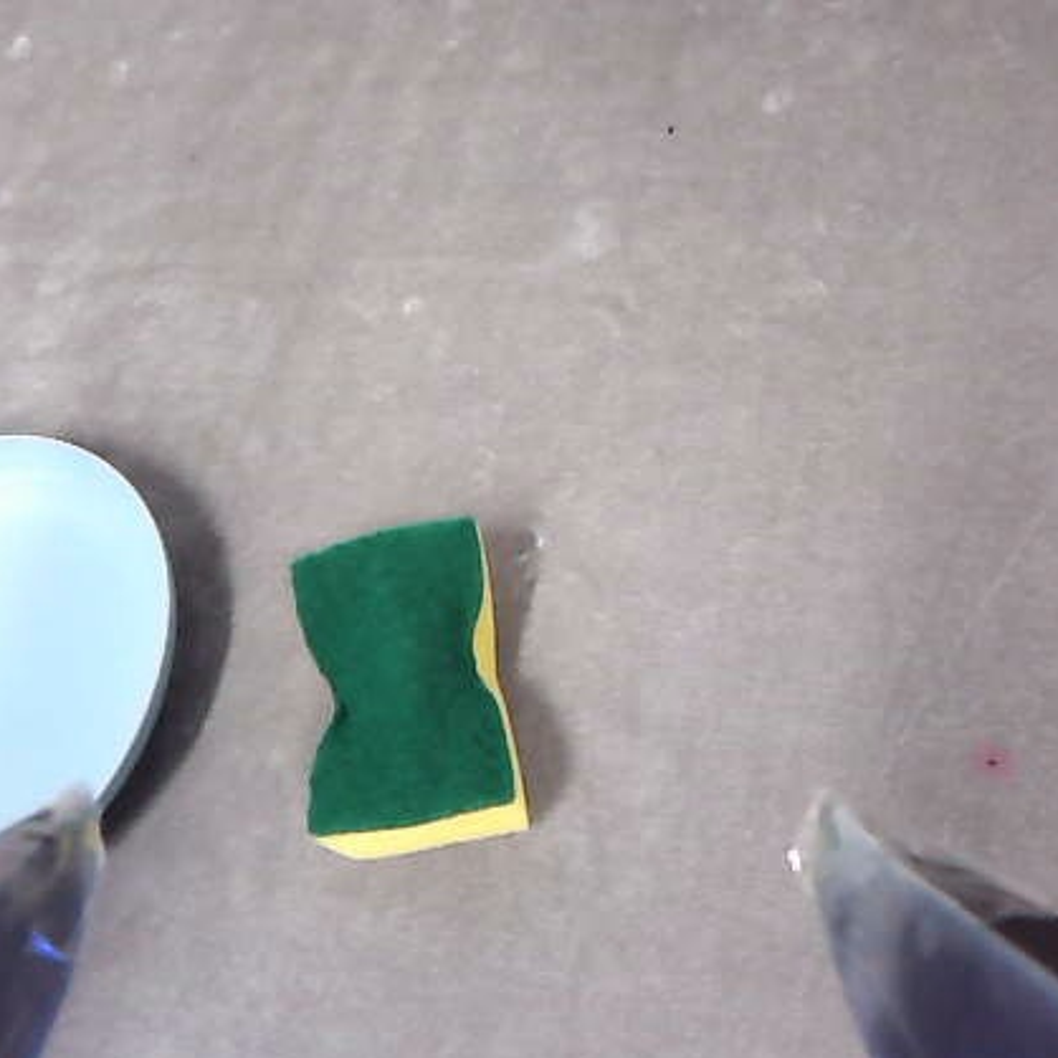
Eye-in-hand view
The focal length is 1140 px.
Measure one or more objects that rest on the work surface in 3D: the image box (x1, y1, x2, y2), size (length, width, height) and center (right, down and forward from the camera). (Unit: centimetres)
- green yellow sponge: [291, 519, 529, 858]; [10.0, 6.6, 3.7]; [-3.7, 5.3, 36.5] cm

